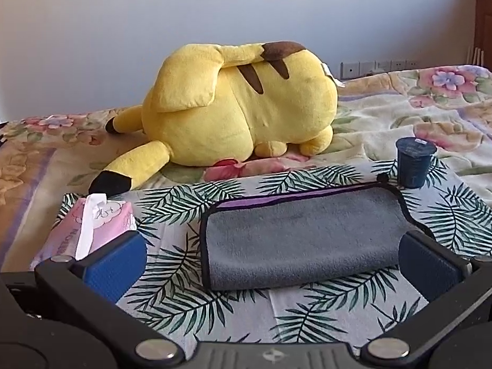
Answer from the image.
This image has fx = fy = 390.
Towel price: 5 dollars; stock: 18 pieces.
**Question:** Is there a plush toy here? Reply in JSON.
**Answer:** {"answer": "yes"}

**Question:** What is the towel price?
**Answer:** 5 dollars

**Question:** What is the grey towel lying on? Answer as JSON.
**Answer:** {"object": "grey towel", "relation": "on", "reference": "leaf-patterned cloth"}

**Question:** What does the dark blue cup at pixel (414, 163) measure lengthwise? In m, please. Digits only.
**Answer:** 0.084

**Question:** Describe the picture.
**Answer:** A grey towel lies on a leaf-patterned cloth between a pink tissue pack and a dark blue cup, with a big yellow plush toy behind on floral bedding.

